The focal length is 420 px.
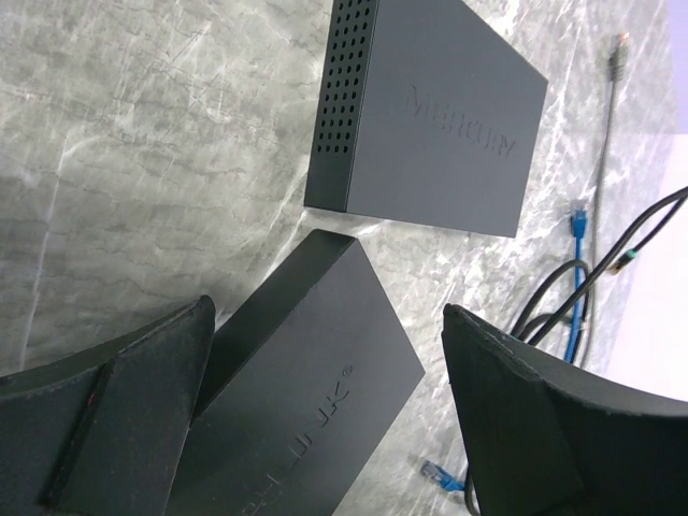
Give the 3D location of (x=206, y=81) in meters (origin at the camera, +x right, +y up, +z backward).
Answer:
(-0.044, 0.059, -0.136)

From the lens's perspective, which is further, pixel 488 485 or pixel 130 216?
pixel 130 216

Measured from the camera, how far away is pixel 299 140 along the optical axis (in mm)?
167

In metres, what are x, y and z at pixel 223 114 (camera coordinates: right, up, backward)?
(-0.041, 0.050, -0.143)

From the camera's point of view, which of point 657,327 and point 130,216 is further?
point 657,327

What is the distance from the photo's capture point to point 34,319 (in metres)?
0.116

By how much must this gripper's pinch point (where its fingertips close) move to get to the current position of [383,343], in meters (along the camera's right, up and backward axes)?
(0.024, -0.020, -0.041)

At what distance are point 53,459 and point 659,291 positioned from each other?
34.09 inches

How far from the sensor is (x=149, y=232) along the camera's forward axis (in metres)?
0.133

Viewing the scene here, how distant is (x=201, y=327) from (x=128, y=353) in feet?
0.143

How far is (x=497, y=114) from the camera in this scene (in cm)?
22.2

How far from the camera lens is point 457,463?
1.117 feet

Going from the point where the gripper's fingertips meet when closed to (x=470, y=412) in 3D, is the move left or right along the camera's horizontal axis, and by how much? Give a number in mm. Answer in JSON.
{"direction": "right", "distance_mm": 41}

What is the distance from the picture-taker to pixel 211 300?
151 millimetres

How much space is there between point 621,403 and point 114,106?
0.455ft

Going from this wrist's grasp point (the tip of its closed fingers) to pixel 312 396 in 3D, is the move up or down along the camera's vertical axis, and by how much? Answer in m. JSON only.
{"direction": "down", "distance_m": 0.035}

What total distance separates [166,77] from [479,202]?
166 millimetres

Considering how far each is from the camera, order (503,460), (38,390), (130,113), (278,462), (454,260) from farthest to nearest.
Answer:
(454,260)
(278,462)
(130,113)
(503,460)
(38,390)

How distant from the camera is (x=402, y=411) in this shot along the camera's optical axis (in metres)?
0.264

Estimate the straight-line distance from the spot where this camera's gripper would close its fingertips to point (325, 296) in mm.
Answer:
11

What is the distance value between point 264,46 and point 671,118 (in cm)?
77.7

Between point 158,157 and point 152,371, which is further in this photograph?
point 158,157

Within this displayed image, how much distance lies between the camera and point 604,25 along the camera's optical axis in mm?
378

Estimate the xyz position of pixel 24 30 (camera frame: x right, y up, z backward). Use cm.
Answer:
(-7.8, 5.7, -10.3)

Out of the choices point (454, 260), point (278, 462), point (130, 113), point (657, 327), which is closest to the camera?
point (130, 113)

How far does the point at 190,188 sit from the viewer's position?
14.0 cm

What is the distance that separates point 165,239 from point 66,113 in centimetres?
4.4
